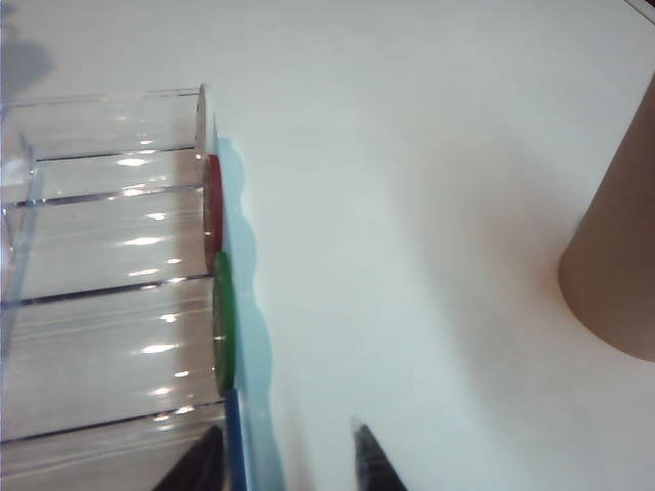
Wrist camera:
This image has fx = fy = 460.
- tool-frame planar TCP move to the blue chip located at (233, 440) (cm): 1.1 to the left / 0.3 down
